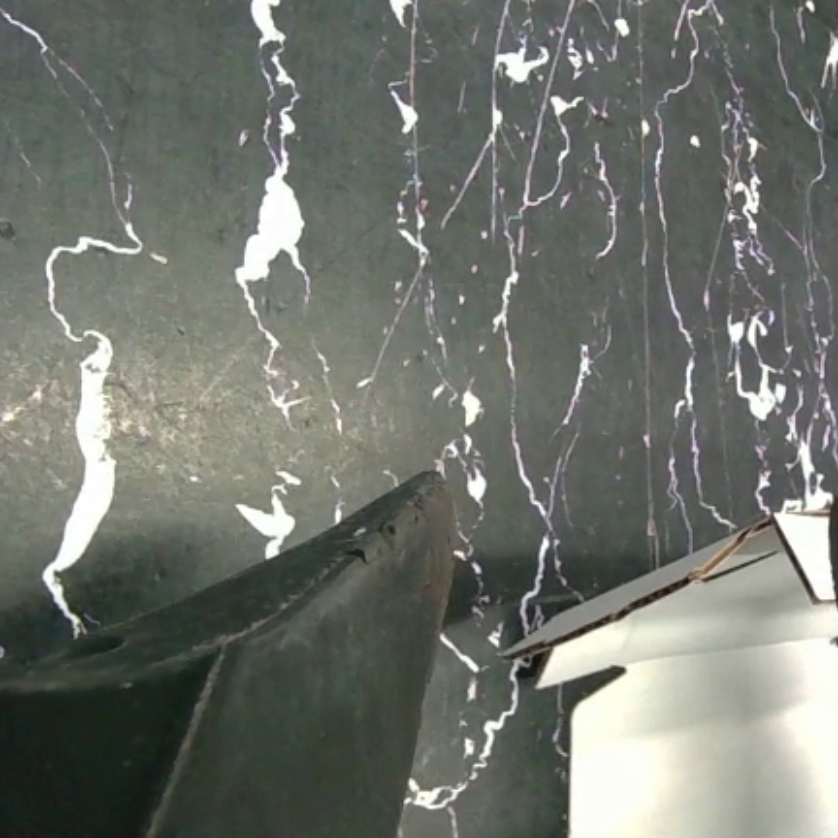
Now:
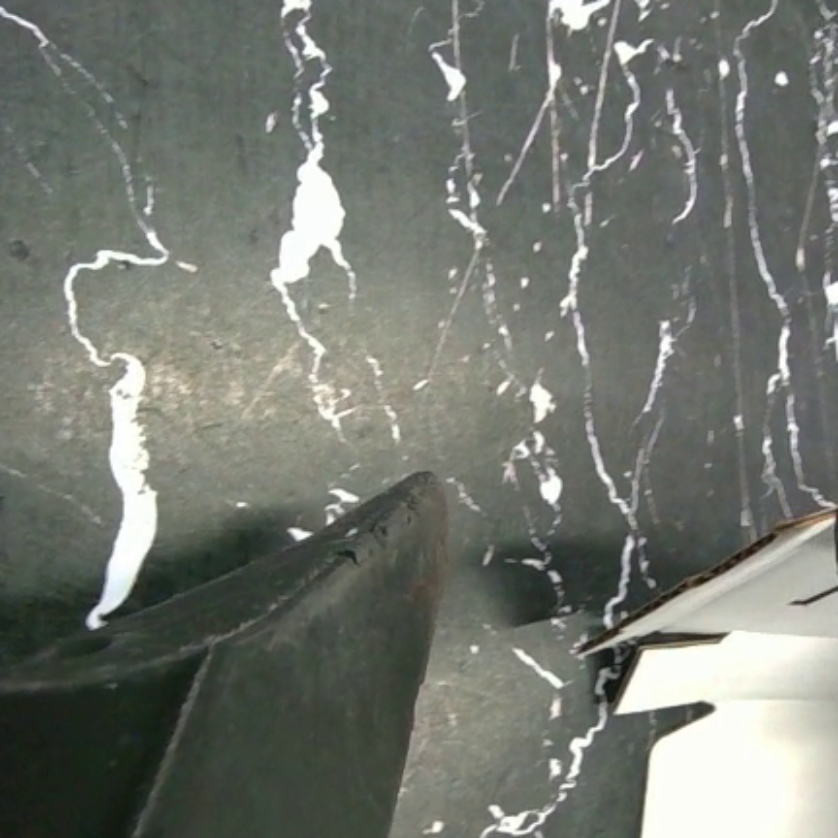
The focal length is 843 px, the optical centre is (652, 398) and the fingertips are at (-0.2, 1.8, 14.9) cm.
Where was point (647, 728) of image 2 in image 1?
[555, 715]
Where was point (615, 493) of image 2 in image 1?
[535, 496]
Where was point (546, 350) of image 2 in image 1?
[477, 361]
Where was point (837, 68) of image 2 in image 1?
[743, 136]
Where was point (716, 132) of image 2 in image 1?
[636, 182]
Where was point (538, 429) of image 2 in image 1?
[467, 432]
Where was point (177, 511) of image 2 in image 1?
[134, 479]
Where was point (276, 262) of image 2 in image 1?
[240, 262]
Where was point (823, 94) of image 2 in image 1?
[731, 157]
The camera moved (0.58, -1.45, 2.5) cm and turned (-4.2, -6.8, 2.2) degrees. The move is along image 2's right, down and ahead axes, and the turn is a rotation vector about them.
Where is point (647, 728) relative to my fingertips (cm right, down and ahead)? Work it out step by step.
Same point in image 1: (555, 715)
Lens distortion: small
Without the rotation = (555, 715) rotated by (4.2, 6.8, -2.2) degrees = (667, 646)
Parallax in y = 646 − 728 = -82 px
Pixels from centre = 646 − 398 = 248 px
Depth = (focal length × move down − pixels from centre × move ahead) ÷ parallax = (843 × (-1.45) − 248 × 2.5) ÷ (-82) = (-1222.35 − 620) ÷ (-82) = -1842.35 ÷ (-82) = 22.5 cm
Right of the camera = (x − centre x) × depth ÷ focal length = (647 − 652) × 22.5 ÷ 843 = -0.1 cm
Down from the camera = (y − centre y) × depth ÷ focal length = (728 − 398) × 22.5 ÷ 843 = 8.8 cm
Offset = (right, down, depth) − fingertips = (-0.1, 8.8, 22.5) − (-0.2, 1.8, 14.9) = (0.1, 7.0, 7.6) cm
Between the fingers? no
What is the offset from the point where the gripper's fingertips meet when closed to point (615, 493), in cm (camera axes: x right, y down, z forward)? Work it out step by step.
Same point in image 1: (535, 496)
Lens distortion: small
Without the rotation = (535, 496) rotated by (4.2, 6.8, -2.2) degrees = (639, 436)
Parallax in y = 436 − 493 = -57 px
Pixels from centre = 436 − 398 = 38 px
Depth = (focal length × move down − pixels from centre × move ahead) ÷ parallax = (843 × (-1.45) − 38 × 2.5) ÷ (-57) = (-1222.35 − 95) ÷ (-57) = -1317.35 ÷ (-57) = 23.1 cm
Right of the camera = (x − centre x) × depth ÷ focal length = (615 − 652) × 23.1 ÷ 843 = -1.0 cm
Down from the camera = (y − centre y) × depth ÷ focal length = (493 − 398) × 23.1 ÷ 843 = 2.6 cm
Offset = (right, down, depth) − fingertips = (-1.0, 2.6, 23.1) − (-0.2, 1.8, 14.9) = (-0.8, 0.8, 8.2) cm
Between the fingers? no
